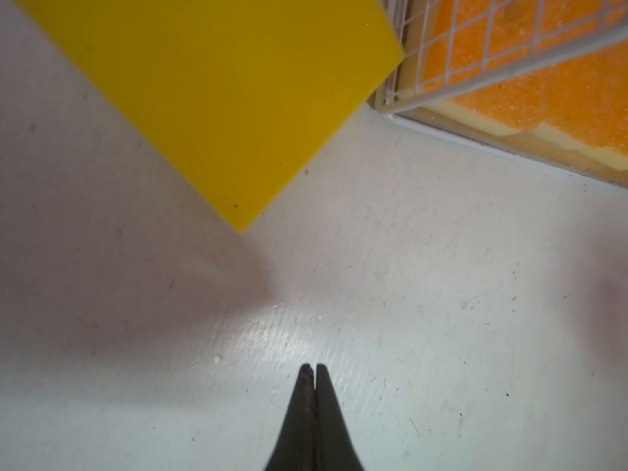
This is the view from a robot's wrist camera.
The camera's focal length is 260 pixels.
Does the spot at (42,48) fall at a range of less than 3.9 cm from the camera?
no
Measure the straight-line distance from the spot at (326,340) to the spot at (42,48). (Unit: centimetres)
Roughly 14.6 cm.
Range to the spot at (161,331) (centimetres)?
Its depth is about 10.3 cm.
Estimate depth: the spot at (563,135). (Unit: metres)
Depth: 0.142 m.
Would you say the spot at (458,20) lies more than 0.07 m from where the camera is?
yes
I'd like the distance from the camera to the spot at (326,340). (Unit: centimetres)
Its depth is about 13.6 cm.
